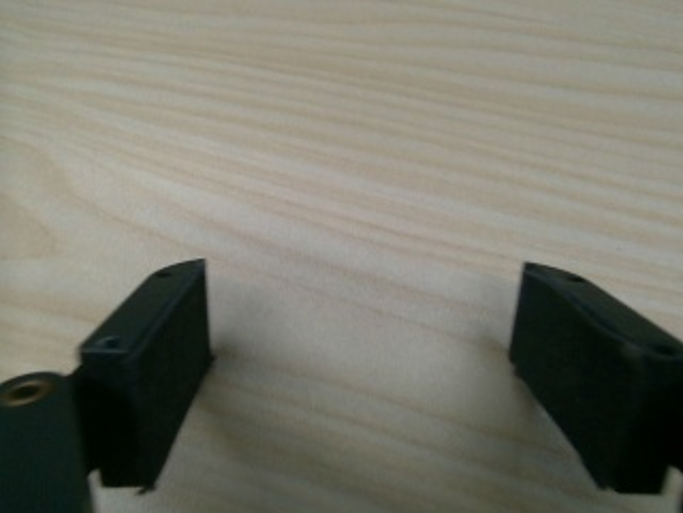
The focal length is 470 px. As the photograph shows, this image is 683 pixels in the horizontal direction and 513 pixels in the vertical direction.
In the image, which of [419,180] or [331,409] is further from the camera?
[419,180]

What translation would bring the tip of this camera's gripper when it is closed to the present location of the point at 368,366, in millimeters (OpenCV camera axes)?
(3, 18, -9)

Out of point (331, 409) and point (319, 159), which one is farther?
point (319, 159)

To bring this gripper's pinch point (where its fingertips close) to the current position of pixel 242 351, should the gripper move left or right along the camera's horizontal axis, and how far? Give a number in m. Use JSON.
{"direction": "left", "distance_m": 0.025}

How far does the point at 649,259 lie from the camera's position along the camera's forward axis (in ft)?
0.398

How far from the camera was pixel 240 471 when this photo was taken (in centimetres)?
9.2

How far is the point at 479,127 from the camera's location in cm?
14.2

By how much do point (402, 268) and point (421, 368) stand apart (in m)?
0.025

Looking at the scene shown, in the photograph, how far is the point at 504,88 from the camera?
0.495 feet

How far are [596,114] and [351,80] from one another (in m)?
0.077

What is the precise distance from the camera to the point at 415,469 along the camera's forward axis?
94 mm

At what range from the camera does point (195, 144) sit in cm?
13.4

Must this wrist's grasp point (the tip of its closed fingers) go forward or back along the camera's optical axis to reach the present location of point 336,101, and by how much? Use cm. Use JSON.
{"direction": "forward", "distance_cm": 3.2}

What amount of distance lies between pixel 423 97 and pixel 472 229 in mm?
50

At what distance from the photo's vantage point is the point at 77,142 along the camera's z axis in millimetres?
133

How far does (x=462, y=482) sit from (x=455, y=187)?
0.074 m

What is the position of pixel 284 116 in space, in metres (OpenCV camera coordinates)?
(-0.017, -0.043, 0.141)

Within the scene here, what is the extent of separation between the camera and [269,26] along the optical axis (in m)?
0.162

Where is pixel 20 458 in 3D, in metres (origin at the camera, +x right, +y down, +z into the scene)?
(-0.033, 0.021, 0.046)

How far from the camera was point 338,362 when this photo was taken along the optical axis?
104 millimetres

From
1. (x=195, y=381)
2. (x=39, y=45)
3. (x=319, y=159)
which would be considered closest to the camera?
(x=195, y=381)

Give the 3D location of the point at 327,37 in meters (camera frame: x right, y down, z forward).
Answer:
(-0.005, -0.076, 0.161)

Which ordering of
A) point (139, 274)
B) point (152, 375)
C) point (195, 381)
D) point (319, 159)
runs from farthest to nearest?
point (319, 159), point (139, 274), point (195, 381), point (152, 375)

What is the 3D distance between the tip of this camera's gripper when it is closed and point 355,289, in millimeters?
2

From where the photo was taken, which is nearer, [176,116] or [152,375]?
[152,375]

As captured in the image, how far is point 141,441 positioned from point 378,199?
8.6 centimetres

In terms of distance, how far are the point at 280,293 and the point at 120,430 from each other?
56 millimetres
